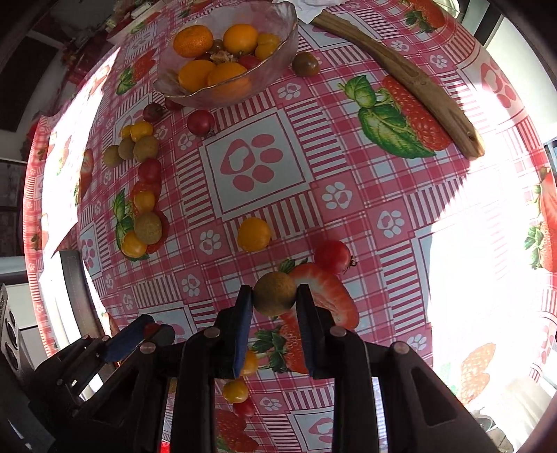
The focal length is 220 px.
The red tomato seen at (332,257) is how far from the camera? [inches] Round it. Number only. 5
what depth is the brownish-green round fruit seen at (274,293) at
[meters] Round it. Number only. 0.11
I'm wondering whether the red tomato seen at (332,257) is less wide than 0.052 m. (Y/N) Y
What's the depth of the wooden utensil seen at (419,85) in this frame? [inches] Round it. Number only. 4
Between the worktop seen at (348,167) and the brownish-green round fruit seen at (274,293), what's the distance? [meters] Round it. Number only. 0.09
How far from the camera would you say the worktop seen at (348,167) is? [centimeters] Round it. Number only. 13
